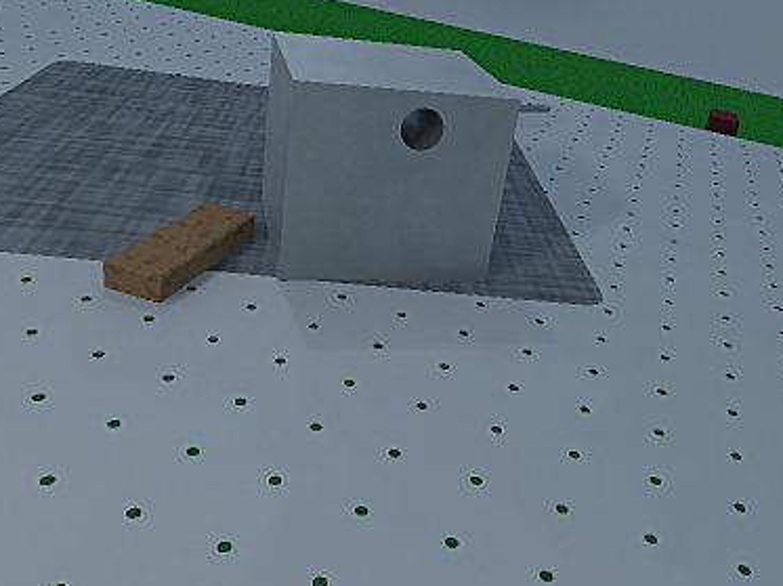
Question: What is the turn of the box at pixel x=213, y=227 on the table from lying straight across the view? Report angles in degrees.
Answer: 70°

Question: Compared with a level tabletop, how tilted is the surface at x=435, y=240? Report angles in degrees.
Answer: 90°

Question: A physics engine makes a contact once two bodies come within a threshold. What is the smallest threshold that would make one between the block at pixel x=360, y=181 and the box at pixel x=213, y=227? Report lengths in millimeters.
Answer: 5 mm

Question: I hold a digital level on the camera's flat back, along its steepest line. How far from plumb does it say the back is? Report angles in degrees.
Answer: 29°

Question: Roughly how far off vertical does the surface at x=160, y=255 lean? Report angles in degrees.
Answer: 90°

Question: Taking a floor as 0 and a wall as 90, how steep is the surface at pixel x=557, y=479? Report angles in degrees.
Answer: 0°

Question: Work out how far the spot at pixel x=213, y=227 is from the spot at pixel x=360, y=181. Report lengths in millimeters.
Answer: 55 mm

